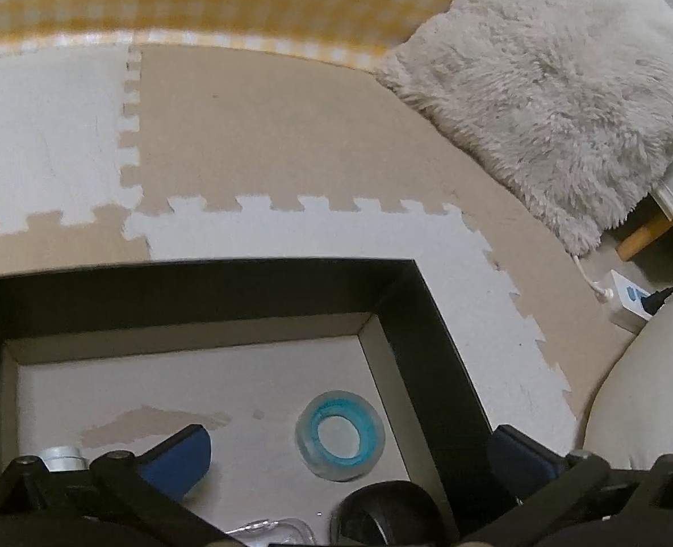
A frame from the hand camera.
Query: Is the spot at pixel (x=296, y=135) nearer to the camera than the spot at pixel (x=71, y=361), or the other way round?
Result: The spot at pixel (x=71, y=361).
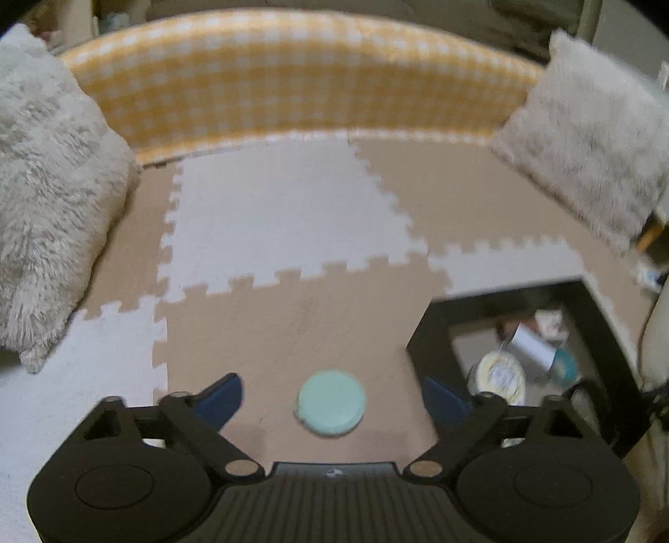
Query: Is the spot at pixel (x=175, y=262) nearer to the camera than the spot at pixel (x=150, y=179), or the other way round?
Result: The spot at pixel (x=175, y=262).
